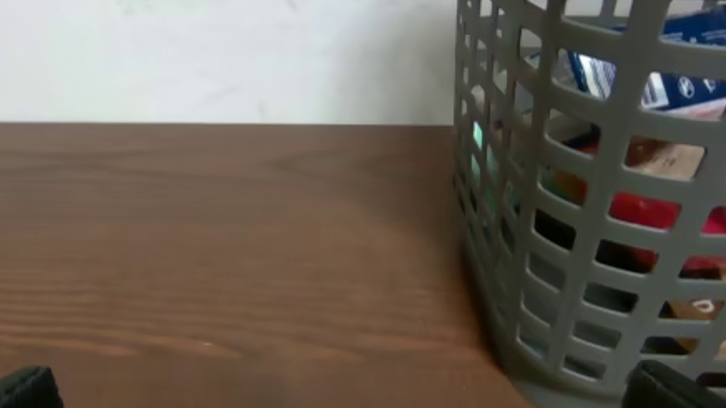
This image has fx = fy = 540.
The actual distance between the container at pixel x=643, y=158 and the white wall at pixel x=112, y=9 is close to 52 centimeters.
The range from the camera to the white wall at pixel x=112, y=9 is 54 centimeters.
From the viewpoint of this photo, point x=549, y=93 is 21 centimeters away.
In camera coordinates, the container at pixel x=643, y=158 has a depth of 21 centimeters.
